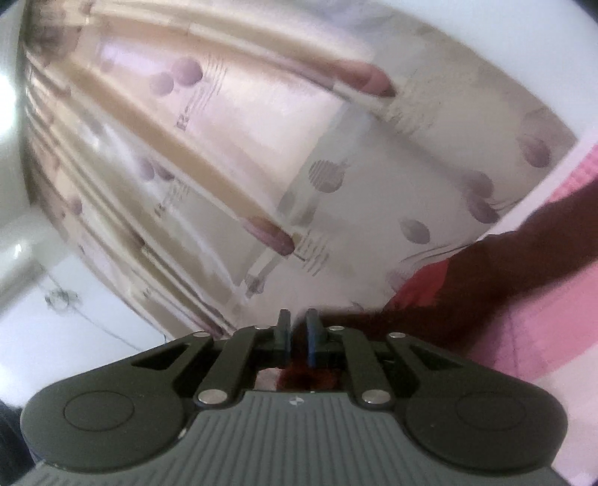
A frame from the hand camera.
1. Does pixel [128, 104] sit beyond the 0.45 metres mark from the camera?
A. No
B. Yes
B.
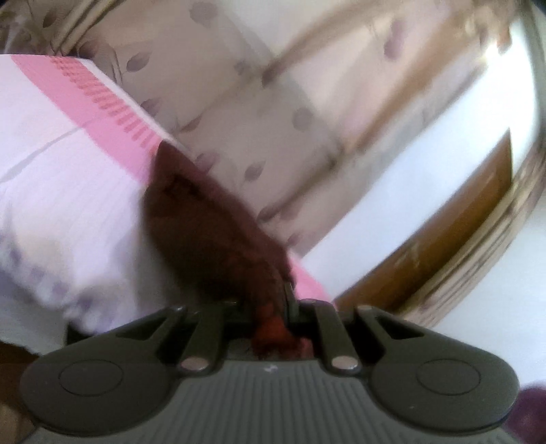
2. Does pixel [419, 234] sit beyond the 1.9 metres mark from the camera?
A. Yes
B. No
B.
